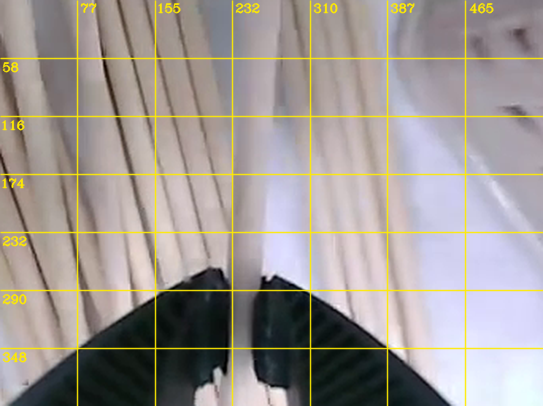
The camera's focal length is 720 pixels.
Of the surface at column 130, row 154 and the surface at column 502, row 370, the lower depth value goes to the surface at column 130, row 154.
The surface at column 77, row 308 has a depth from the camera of 177 millimetres.
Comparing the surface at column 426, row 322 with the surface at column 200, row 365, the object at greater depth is the surface at column 426, row 322.
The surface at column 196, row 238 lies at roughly 181 millimetres from the camera.
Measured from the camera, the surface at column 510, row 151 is 181 millimetres away.
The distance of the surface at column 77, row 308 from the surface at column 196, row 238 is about 34 millimetres.
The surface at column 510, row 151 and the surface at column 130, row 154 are 93 millimetres apart.
